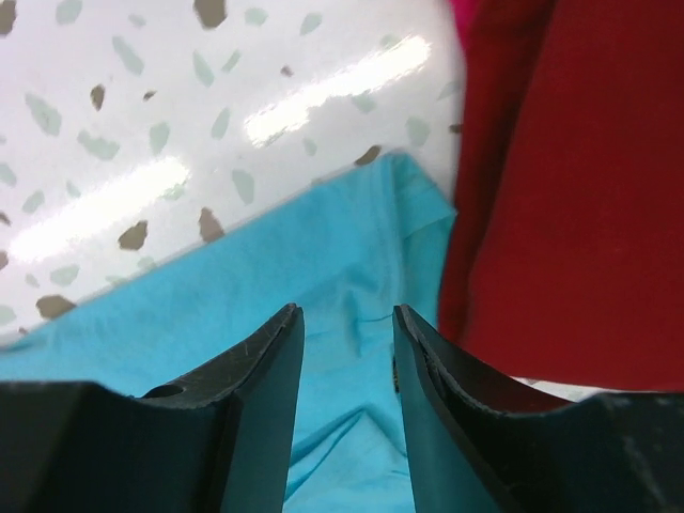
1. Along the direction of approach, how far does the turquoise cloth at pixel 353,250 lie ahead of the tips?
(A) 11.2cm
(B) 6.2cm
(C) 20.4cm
B
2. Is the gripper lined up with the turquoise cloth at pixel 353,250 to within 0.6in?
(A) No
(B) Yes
A
